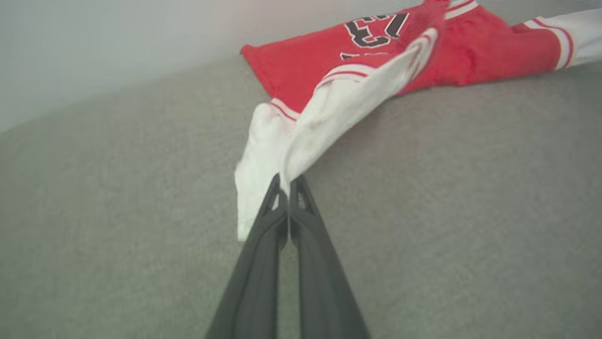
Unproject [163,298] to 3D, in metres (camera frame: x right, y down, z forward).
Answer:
(-0.086, 0.087, 0.141)

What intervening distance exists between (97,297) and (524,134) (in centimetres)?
36.4

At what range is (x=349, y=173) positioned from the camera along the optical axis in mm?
187

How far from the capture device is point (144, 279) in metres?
0.148

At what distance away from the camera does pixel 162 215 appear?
17.3 cm

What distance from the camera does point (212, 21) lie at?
40.6 centimetres

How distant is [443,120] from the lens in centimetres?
21.6

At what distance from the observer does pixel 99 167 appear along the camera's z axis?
20.6cm

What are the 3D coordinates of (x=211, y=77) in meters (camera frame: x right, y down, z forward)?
(-0.110, -0.105, 0.285)

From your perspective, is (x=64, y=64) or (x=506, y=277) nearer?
(x=506, y=277)

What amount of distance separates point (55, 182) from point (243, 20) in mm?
378

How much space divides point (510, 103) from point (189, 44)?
48.9cm

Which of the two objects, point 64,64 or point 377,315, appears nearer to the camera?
point 377,315

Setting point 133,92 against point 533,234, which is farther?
point 133,92

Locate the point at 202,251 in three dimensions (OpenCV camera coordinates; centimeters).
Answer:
(-6.7, 6.2, 15.7)

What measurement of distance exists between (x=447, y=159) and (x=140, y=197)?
25.4cm

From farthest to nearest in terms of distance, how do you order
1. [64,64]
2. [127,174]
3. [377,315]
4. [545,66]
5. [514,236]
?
[64,64] → [545,66] → [127,174] → [514,236] → [377,315]

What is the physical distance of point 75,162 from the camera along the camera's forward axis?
21.3cm

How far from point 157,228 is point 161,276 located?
0.117 ft

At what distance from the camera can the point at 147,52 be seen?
15.88 inches

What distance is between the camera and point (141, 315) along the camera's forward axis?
0.447 ft

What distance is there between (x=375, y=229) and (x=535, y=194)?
0.134 metres

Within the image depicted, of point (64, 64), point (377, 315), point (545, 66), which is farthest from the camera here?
point (64, 64)
